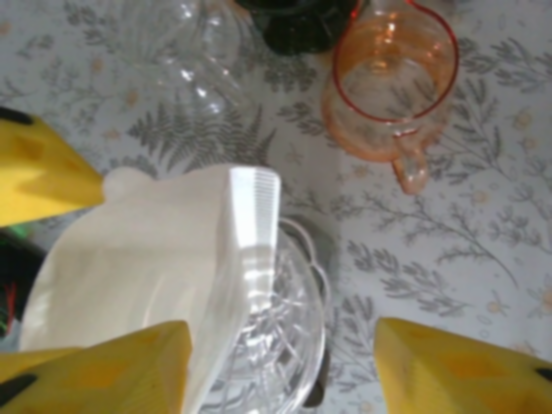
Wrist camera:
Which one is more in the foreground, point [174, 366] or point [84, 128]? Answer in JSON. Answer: {"value": "point [174, 366]"}
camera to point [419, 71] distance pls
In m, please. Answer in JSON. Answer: {"value_m": 0.282}
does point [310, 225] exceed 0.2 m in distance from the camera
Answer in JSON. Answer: {"value": true}
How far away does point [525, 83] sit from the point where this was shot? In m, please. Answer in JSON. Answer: {"value_m": 0.264}
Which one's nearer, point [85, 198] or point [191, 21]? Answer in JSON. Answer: {"value": "point [85, 198]"}
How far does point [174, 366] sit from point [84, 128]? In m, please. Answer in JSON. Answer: {"value_m": 0.358}
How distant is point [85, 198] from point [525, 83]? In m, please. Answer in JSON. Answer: {"value_m": 0.317}
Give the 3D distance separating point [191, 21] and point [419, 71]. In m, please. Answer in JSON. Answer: {"value_m": 0.222}
